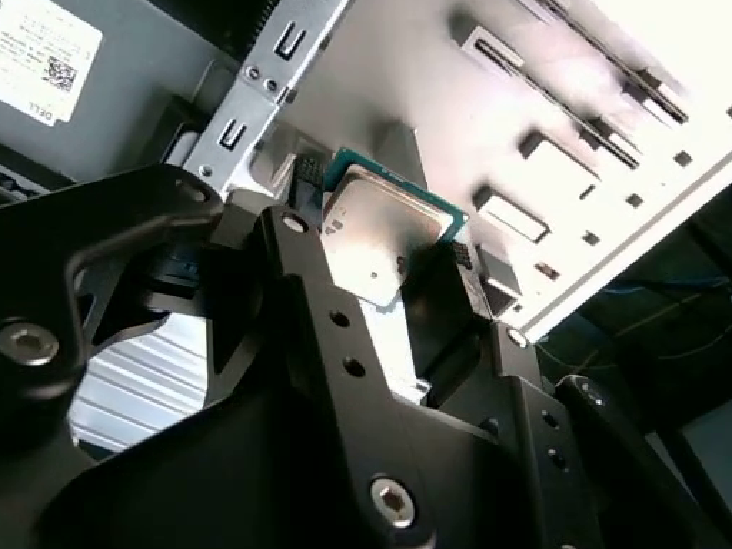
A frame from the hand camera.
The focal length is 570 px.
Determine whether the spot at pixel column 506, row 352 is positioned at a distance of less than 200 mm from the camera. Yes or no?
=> Yes
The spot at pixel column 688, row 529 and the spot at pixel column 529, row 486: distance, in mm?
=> 36 mm
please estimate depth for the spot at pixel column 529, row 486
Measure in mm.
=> 82 mm
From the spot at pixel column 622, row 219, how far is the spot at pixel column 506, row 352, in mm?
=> 356 mm
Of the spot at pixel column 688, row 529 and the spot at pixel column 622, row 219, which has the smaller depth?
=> The spot at pixel column 688, row 529
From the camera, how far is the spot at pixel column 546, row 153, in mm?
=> 378 mm
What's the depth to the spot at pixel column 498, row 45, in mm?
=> 330 mm
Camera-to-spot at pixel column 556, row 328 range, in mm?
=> 1587 mm
